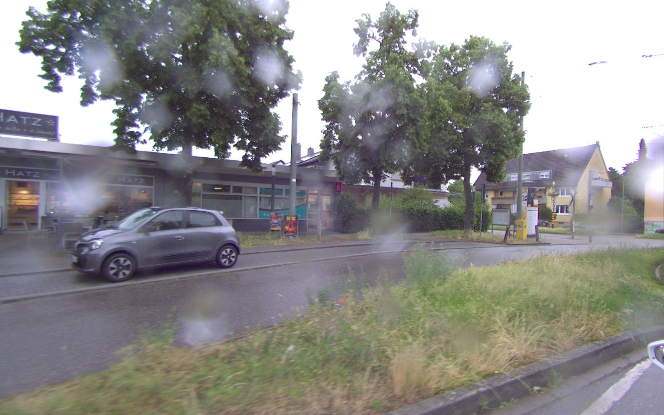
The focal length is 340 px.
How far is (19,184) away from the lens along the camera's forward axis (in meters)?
19.7

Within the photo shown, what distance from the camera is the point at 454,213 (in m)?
28.0

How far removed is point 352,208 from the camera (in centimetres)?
2275

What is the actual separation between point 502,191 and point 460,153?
50.7 meters

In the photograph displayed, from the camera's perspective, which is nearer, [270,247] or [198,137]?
[270,247]

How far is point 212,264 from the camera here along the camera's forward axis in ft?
29.3

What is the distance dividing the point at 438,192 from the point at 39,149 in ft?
99.2

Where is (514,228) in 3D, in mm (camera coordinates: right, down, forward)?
(12305, 1198, 23308)

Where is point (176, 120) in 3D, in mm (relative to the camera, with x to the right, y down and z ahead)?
(-5917, -3224, 12740)

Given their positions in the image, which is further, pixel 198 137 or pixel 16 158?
pixel 16 158

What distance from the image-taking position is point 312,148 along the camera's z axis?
4849cm

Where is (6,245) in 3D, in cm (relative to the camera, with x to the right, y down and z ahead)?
(-1051, 108, 1091)

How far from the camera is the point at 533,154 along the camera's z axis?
6308cm

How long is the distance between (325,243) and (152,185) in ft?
33.9

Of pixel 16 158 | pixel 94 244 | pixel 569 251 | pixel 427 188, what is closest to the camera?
pixel 94 244

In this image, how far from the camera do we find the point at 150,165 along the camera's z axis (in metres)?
17.8

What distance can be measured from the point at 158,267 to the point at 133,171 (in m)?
11.4

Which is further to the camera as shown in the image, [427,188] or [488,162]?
[427,188]

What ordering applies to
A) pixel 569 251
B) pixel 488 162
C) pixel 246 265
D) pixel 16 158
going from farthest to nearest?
pixel 488 162
pixel 16 158
pixel 569 251
pixel 246 265

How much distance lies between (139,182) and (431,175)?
17.0m

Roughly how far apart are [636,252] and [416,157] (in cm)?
1138

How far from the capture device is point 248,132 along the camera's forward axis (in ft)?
45.9

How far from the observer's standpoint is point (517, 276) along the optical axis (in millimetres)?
5531
